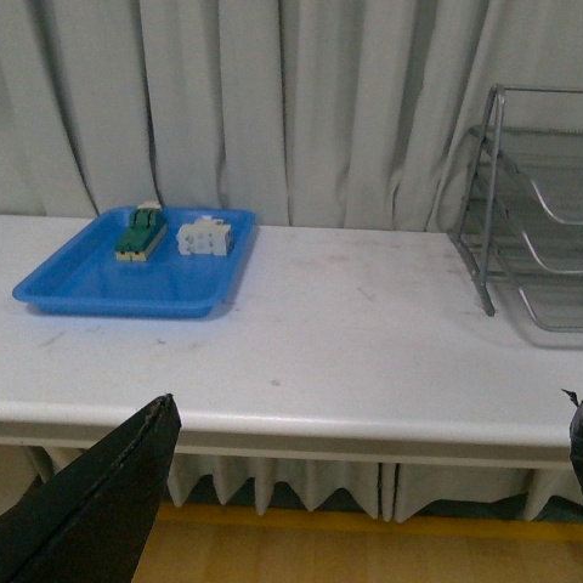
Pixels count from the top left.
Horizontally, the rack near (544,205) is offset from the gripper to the right.
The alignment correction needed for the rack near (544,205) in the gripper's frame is 21.1 centimeters right and 9.0 centimeters down.
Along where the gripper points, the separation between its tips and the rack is 38.4 centimeters.
